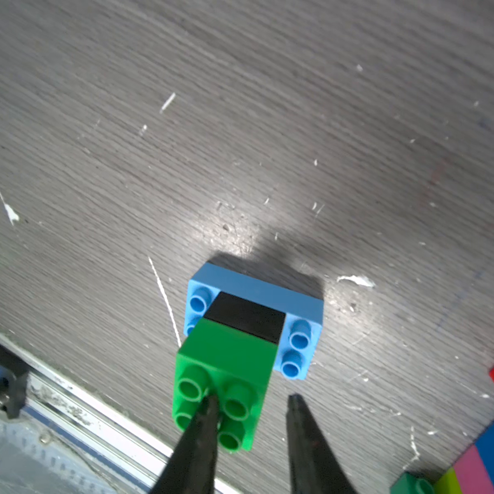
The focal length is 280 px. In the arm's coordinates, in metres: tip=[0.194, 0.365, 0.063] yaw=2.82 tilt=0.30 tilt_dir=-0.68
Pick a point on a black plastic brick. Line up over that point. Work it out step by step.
Black plastic brick: at (246, 319)
Where the gripper would land: (260, 407)
Error right in the picture ≈ -0.012 m
Error up in the picture ≈ 0.017 m
Picture right, in the arm's axes = (cos(yaw), sin(yaw)) = (cos(2.82), sin(2.82)) = (-0.949, 0.316)
Picture up, in the arm's axes = (-sin(yaw), cos(yaw)) = (-0.316, -0.949)
Move = error right * picture right + error up * picture up = -0.012 * (-0.949, 0.316) + 0.017 * (-0.316, -0.949) = (0.006, -0.020) m
Goal = tip + move = (0.194, 0.365) + (0.006, -0.020) = (0.200, 0.345) m
Distance to move = sqrt(0.006^2 + (-0.020)^2) = 0.021 m
Lined up already (within 0.02 m)? 0.021 >= 0.02, so no
